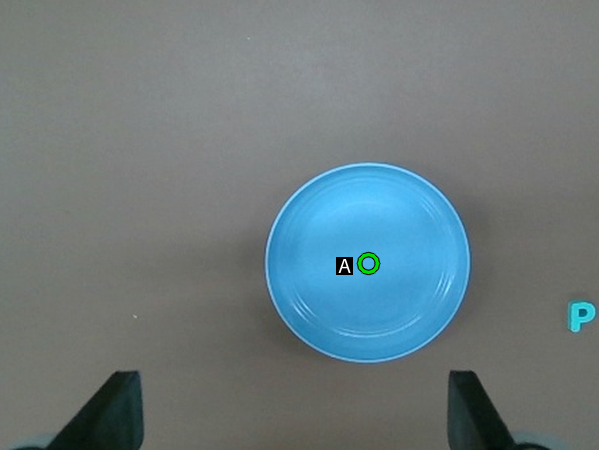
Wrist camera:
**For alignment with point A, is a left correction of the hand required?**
no

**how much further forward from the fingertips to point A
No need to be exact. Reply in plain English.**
35 cm ahead.

